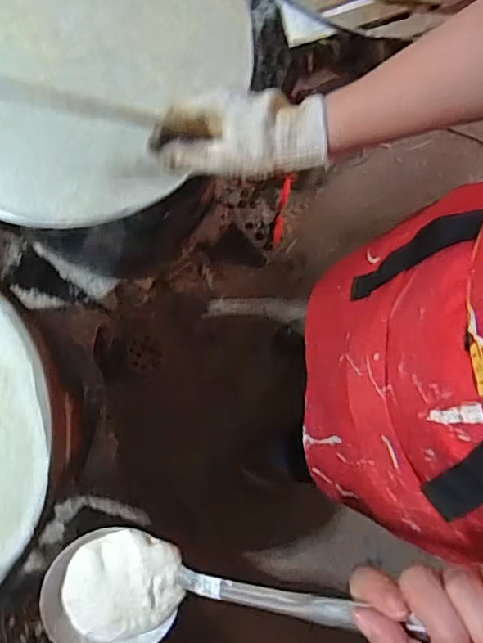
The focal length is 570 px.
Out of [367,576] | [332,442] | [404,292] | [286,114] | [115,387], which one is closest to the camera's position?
[367,576]

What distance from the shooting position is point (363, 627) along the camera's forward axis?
1.043 ft

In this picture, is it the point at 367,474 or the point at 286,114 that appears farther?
the point at 367,474

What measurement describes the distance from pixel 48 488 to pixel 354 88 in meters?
0.439

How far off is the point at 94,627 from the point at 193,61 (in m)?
0.517

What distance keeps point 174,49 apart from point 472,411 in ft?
1.449

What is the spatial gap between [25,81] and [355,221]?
1.057 meters

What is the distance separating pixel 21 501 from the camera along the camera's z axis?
51.0 cm

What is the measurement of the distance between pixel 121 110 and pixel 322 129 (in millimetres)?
222

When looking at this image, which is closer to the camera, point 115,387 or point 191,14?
point 191,14

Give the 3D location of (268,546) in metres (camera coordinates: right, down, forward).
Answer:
(0.047, 0.513, 1.397)

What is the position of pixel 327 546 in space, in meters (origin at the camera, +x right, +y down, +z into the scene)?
(0.183, 0.512, 1.417)

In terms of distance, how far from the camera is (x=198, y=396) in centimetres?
133.4

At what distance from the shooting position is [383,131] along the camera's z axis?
1.529ft

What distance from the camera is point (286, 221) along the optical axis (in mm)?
1445

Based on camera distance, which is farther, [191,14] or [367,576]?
[191,14]

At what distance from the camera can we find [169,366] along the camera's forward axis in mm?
1341

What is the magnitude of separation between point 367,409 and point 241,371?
76.6 cm

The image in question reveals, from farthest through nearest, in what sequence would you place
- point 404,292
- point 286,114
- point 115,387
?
point 115,387
point 404,292
point 286,114

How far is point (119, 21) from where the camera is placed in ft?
1.853

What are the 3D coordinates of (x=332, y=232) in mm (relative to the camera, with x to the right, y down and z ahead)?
(221, -237, 1469)

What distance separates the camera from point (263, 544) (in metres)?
1.395

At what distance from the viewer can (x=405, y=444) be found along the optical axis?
21.75 inches
